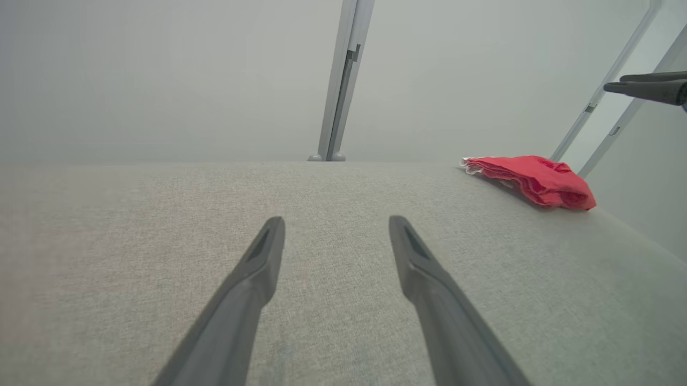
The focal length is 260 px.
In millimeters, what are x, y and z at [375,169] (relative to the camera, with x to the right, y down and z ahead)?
(49, -55, 400)

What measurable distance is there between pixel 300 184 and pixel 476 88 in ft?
2.307

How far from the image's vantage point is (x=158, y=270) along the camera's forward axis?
177 millimetres

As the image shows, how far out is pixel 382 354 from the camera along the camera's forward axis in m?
0.161

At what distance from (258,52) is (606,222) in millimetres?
680

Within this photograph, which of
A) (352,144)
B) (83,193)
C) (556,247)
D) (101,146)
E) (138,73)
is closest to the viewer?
(83,193)

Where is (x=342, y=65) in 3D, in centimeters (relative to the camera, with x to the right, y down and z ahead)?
(-0.1, -31.7, 58.9)

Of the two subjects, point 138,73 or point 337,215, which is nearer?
point 337,215

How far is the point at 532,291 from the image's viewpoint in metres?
0.232

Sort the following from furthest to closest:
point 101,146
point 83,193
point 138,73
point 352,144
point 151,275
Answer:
point 352,144
point 101,146
point 138,73
point 83,193
point 151,275

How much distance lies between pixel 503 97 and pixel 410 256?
3.128 feet

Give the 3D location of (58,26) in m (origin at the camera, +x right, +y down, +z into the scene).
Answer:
(-0.444, -0.282, 0.374)

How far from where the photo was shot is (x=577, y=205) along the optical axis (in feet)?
1.308

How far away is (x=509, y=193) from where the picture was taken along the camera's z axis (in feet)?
1.339

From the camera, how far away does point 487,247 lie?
27.1 centimetres

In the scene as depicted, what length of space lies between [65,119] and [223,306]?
0.634 meters

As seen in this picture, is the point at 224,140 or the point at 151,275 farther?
the point at 224,140

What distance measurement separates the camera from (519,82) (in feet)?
2.634

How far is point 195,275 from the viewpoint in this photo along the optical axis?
0.179 metres

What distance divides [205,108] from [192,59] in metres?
0.090

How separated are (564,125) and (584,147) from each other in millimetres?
132

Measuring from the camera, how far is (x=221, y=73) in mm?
503

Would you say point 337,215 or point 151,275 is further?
point 337,215
